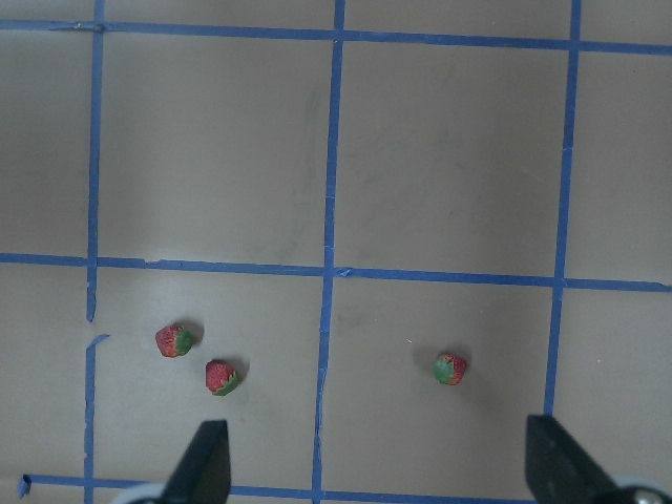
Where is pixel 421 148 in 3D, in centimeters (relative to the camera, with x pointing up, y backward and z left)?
(10.6, -49.1, -8.5)

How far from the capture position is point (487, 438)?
511 mm

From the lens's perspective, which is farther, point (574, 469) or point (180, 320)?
point (180, 320)

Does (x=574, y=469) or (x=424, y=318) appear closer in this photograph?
(x=574, y=469)

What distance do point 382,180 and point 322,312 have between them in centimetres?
14.9

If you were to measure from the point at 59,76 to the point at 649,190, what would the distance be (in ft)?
1.991

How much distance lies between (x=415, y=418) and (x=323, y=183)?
10.34 inches

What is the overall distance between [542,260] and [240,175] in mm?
319

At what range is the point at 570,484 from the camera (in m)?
0.117

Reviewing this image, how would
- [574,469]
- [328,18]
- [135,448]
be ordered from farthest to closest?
[135,448], [328,18], [574,469]

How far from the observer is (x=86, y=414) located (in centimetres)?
51.2

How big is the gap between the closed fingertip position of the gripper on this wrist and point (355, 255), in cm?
34.4

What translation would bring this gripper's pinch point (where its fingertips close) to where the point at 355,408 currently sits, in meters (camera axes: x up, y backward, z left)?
(-0.105, -0.350, -0.007)

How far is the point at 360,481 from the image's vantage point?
516 mm

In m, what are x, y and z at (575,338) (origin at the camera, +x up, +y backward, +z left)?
(-0.088, -0.503, -0.246)

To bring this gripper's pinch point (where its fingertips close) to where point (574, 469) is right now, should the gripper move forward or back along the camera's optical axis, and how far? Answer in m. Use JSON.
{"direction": "back", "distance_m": 0.046}

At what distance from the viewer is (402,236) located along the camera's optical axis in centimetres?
49.8

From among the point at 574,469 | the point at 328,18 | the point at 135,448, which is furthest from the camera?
the point at 135,448

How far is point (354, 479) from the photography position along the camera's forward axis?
1.691ft

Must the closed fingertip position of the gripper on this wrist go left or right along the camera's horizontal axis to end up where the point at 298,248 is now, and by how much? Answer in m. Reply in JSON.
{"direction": "left", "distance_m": 0.052}

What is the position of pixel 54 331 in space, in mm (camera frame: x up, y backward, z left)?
(-81, -507, 295)

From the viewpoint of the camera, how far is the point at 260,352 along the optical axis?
1.667 ft

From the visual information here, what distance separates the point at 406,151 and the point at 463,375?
23.8 centimetres

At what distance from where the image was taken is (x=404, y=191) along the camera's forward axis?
0.494m

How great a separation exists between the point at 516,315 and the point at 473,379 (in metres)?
0.080

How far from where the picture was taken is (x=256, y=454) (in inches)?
20.28

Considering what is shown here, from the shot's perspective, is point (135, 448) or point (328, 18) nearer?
point (328, 18)
